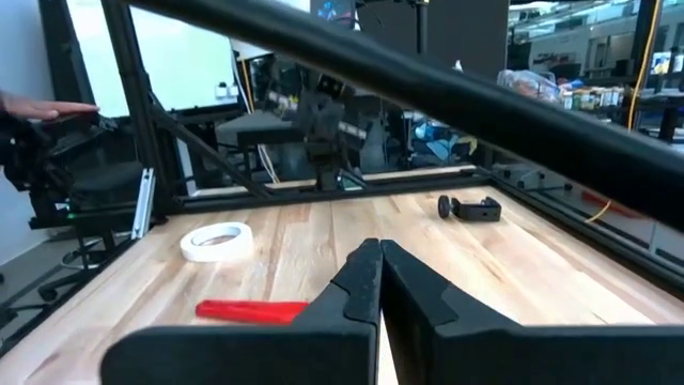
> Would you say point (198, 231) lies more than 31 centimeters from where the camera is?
Yes.
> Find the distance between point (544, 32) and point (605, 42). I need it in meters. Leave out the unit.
0.614
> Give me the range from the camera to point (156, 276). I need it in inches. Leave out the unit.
19.7
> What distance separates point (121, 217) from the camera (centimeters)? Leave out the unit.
72.7
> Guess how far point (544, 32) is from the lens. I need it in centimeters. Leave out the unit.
350.7
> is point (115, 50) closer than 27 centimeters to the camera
No.
